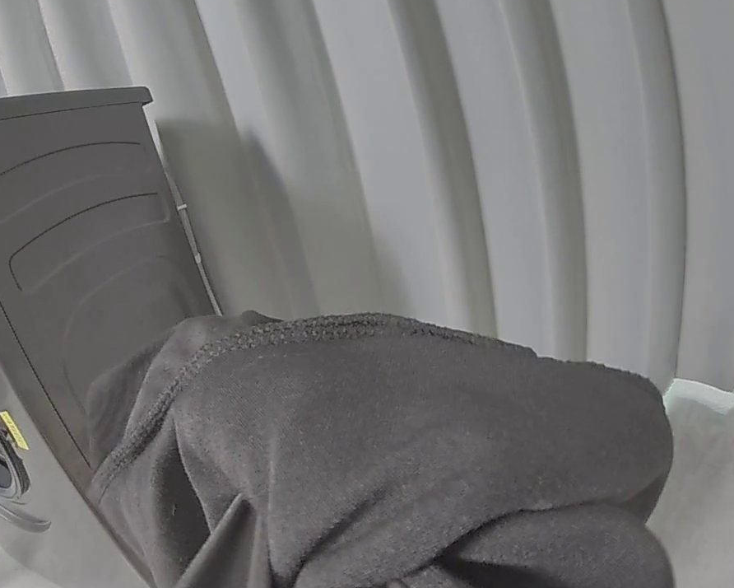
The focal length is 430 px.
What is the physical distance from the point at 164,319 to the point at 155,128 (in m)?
0.38

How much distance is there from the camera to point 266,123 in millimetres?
701

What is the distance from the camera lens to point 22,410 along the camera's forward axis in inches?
13.97

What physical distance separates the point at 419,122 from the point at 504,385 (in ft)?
2.14

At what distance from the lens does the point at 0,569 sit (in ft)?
2.22

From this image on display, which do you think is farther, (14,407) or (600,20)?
(600,20)

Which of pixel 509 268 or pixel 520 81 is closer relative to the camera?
pixel 520 81

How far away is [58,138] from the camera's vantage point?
0.42 meters

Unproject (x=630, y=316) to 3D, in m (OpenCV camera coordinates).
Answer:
(0.507, 0.048, 0.778)

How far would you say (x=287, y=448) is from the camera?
0.247 ft

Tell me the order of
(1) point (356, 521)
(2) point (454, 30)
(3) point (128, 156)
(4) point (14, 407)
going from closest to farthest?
(1) point (356, 521) → (4) point (14, 407) → (3) point (128, 156) → (2) point (454, 30)

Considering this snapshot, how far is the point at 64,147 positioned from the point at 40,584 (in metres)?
0.92

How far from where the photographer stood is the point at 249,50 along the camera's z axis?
641 mm

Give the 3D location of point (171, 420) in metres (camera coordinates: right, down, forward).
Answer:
(-0.049, 0.033, 0.100)

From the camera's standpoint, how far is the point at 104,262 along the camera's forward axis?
48.3cm

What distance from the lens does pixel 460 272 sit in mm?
780

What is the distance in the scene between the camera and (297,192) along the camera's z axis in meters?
0.75

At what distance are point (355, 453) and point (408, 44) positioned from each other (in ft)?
2.27

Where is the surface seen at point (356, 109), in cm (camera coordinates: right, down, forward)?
(-1.1, -33.3, 74.1)

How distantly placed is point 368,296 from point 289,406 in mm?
797

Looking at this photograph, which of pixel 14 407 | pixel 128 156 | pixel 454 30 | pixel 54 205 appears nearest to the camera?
pixel 14 407

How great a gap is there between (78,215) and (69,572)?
0.63 meters
